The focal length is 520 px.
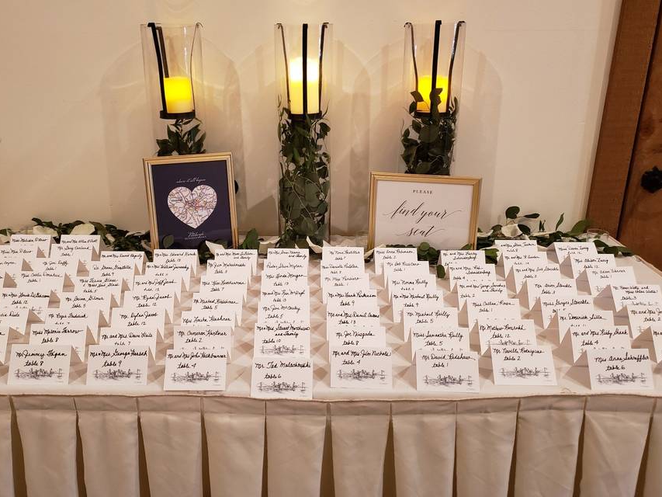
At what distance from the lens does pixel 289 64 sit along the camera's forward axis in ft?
4.15

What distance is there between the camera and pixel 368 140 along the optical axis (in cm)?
143

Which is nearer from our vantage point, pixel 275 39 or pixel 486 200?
pixel 275 39

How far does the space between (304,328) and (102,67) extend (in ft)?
2.96

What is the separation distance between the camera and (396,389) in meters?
0.90

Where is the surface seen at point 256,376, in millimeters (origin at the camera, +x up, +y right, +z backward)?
(-217, -127, -887)

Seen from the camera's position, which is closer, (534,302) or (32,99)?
(534,302)

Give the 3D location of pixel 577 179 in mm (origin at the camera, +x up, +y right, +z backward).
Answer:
(194, 695, -1497)

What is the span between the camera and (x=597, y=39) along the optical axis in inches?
53.2

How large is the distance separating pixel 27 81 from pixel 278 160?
0.68 metres

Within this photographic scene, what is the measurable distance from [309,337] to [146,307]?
33 cm

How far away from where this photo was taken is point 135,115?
54.7 inches

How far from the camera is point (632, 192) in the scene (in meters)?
1.48

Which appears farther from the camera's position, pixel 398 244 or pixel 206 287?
pixel 398 244

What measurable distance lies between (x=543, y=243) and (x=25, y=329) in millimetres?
1243

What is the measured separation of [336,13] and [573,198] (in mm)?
840

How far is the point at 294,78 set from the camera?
4.10 feet

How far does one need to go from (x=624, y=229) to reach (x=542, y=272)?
1.58 feet

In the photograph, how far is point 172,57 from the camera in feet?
4.24

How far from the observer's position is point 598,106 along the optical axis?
4.65 ft

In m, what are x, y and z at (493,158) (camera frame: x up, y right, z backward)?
(0.25, 0.45, -1.46)
